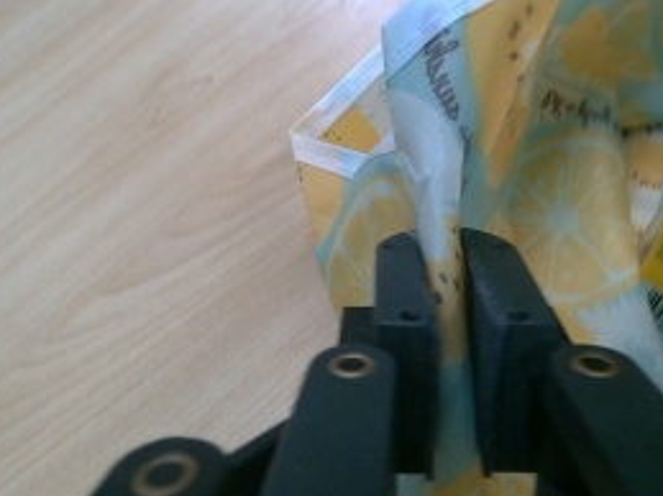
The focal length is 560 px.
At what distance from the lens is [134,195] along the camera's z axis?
22.1cm

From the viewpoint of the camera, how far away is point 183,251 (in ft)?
0.666

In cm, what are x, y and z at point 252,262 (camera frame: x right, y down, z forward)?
(-2.6, 0.5, 19.4)

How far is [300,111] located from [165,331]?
0.096m

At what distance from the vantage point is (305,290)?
18.4 centimetres

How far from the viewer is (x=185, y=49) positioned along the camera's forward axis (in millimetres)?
252

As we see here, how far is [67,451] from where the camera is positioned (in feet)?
0.591

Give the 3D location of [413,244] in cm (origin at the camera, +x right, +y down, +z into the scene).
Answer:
(1.6, -0.1, 10.4)

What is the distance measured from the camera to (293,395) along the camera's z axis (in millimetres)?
169

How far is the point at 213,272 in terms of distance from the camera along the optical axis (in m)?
0.196

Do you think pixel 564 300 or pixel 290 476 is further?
pixel 564 300

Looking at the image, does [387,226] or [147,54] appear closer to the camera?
[387,226]

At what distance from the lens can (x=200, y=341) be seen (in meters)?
0.185

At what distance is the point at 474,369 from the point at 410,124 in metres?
0.050

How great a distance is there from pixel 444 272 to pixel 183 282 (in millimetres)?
125

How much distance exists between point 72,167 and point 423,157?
18.0 centimetres

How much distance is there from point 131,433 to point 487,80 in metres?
0.146

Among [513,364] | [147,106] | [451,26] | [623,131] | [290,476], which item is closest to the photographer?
[290,476]

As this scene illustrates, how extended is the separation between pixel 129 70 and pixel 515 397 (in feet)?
0.770

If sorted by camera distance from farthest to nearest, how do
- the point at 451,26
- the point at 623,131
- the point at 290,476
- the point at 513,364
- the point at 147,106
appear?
the point at 147,106
the point at 623,131
the point at 451,26
the point at 513,364
the point at 290,476

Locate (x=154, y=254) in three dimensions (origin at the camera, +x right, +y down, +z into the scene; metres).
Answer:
(-0.063, 0.002, 0.206)

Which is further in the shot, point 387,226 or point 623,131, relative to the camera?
point 623,131

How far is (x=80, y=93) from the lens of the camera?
0.841 ft
